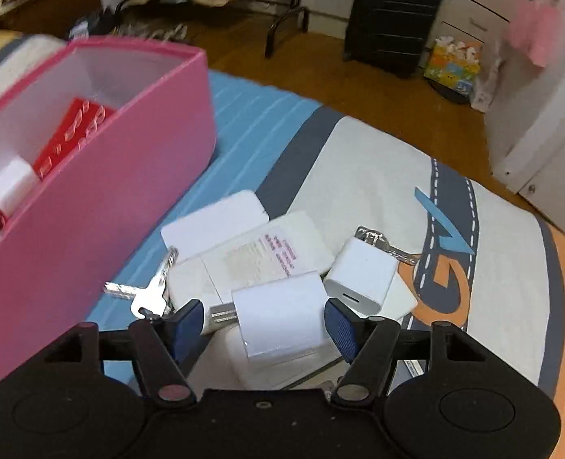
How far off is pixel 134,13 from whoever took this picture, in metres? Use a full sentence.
The depth of pixel 134,13 is 1.308m.
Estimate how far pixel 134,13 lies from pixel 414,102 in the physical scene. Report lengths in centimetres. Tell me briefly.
Straight-line distance, pixel 414,102 to pixel 134,13: 163.4cm.
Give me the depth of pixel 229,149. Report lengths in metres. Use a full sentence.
The estimated depth of pixel 229,149 from the camera is 0.291m.
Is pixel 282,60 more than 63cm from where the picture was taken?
yes
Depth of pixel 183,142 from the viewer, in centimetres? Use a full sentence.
From the lens, pixel 183,142 is about 21.8cm away.
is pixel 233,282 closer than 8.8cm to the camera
no
